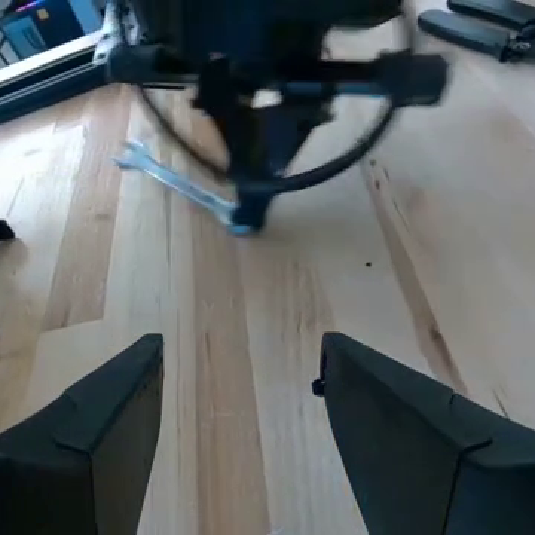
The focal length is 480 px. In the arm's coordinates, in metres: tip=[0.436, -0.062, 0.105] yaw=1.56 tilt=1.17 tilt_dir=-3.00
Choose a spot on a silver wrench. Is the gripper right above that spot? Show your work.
Silver wrench: at (171, 182)
Spot straight below the gripper: (330, 514)
Error right in the picture ≈ -0.071 m
Error up in the picture ≈ 0.234 m
Picture right, in the arm's axes = (cos(yaw), sin(yaw)) = (cos(1.56), sin(1.56)) = (0.011, 1.000)
Picture up, in the arm's axes = (-sin(yaw), cos(yaw)) = (-1.000, 0.011)
Move = error right × picture right + error up × picture up = -0.071 × (0.011, 1.000) + 0.234 × (-1.000, 0.011) = (-0.235, -0.068) m
Goal = tip + move = (0.436, -0.062) + (-0.235, -0.068) = (0.201, -0.130) m
Distance to move = √((-0.235)² + (-0.068)²) = 0.245 m
Lined up (within 0.02 m)? 0.245 ≥ 0.02, so no
